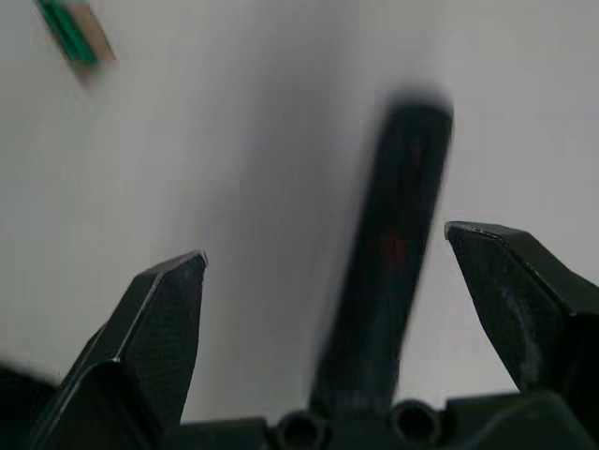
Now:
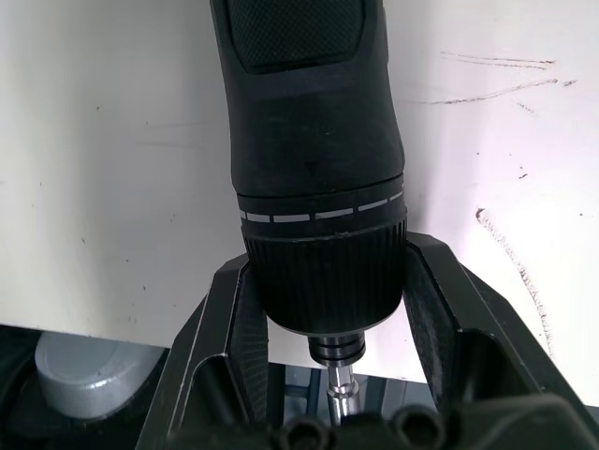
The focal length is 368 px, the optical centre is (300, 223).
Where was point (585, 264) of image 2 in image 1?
out of view
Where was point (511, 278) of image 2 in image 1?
out of view
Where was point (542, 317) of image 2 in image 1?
out of view
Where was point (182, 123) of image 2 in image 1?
[274, 337]
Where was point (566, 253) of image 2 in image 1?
out of view
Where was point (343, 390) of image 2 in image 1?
out of view
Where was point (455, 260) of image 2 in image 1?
on the gripper
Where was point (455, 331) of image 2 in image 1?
on the gripper
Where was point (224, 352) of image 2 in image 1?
on the gripper
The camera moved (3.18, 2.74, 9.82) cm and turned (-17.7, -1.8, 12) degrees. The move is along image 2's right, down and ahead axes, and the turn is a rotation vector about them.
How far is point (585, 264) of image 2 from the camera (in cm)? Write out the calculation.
Same point in image 1: out of view, so can't triangulate
Estimated depth ≈ 10.4 cm
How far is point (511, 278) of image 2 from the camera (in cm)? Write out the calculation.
Same point in image 1: out of view, so can't triangulate
Estimated depth ≈ 10.7 cm
